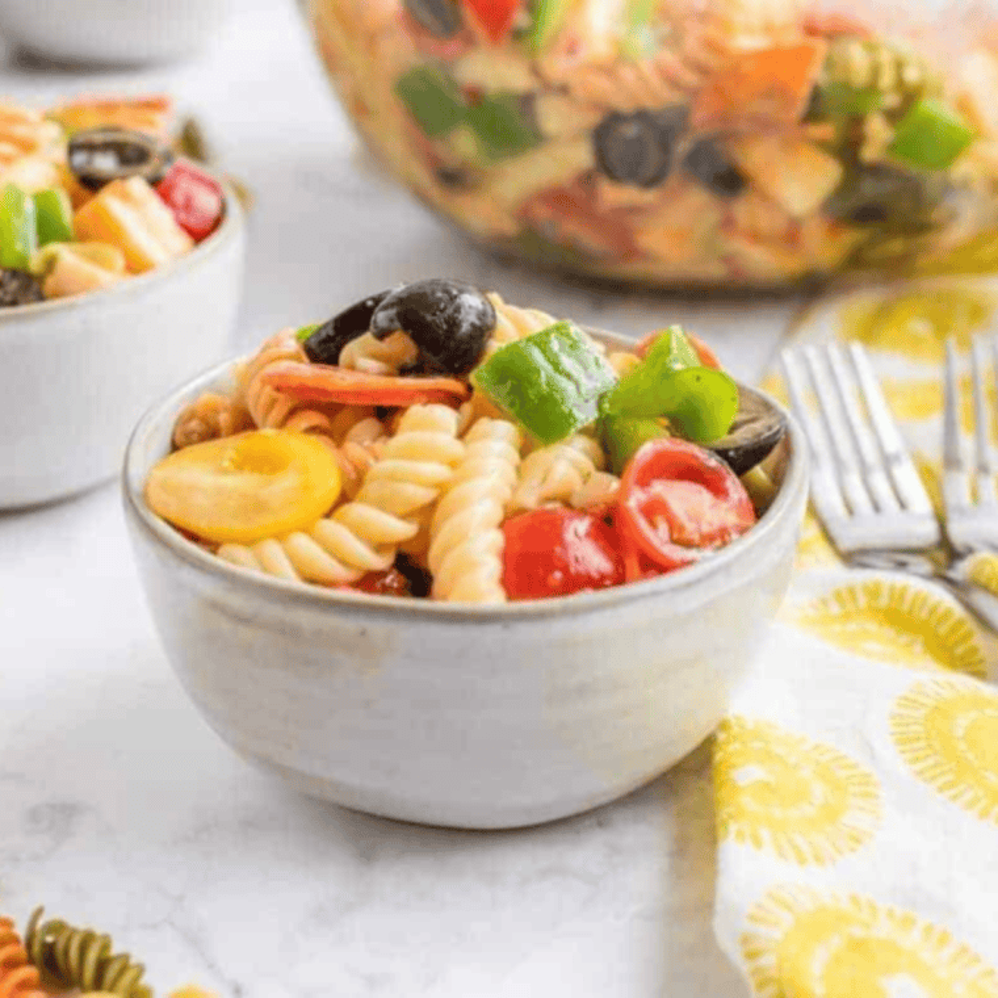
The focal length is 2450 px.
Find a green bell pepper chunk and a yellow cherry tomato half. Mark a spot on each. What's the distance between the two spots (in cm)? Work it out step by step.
Green bell pepper chunk: at (548, 381), depth ≈ 39.3 cm
Yellow cherry tomato half: at (246, 486), depth ≈ 39.1 cm
Difference across the image ≈ 5.1 cm
Depth difference = 39.3 - 39.1 = 0.2 cm
Straight-line distance = sqrt(difference across the image^2 + depth difference^2) = sqrt(5.1^2 + 0.2^2) = 5.1 cm
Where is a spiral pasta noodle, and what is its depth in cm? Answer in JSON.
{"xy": [370, 507], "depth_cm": 38.6}
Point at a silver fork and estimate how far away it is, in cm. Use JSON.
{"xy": [867, 470], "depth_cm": 50.3}
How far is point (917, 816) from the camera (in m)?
0.40
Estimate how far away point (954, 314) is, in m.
0.61
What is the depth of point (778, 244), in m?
0.58
